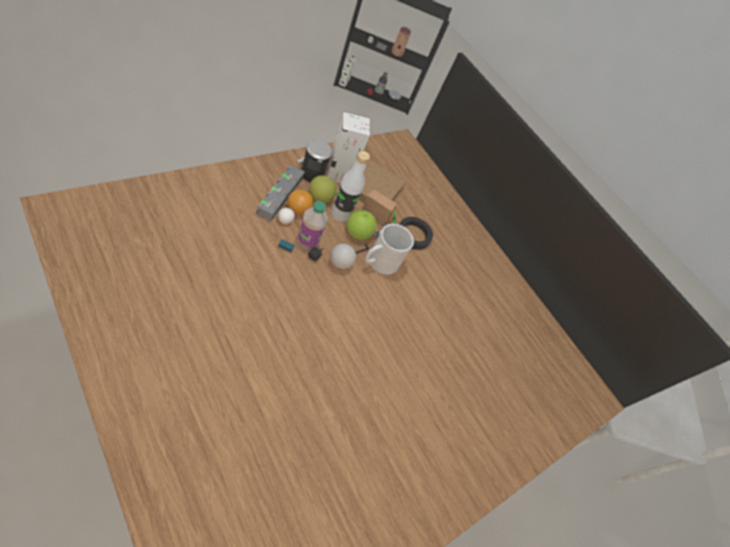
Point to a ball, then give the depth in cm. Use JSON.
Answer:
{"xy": [342, 255], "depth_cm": 126.5}

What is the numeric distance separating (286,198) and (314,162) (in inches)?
5.11

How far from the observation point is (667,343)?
4.156 ft

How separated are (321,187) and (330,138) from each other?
5.178ft

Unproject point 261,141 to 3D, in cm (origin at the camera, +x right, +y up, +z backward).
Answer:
(-56.4, 72.0, -266.5)

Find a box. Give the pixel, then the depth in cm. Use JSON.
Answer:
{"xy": [379, 206], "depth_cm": 139.8}

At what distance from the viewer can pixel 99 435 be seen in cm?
93.0

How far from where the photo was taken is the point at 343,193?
1323 millimetres

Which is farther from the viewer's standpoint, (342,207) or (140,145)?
(140,145)

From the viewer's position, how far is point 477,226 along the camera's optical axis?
1.569 metres

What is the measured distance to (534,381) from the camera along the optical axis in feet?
4.265

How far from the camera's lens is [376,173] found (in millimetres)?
1516

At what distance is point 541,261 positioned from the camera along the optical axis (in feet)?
5.008

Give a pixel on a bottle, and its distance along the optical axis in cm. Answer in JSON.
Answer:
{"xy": [313, 226], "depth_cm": 123.6}

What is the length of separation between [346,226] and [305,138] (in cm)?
154.4

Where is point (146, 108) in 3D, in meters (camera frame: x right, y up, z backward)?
(-1.141, 0.861, -2.549)

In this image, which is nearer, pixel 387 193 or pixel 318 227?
pixel 318 227

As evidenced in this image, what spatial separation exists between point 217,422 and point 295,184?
2.276ft

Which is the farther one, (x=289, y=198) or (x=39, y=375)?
(x=39, y=375)

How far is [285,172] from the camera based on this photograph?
4.598 ft
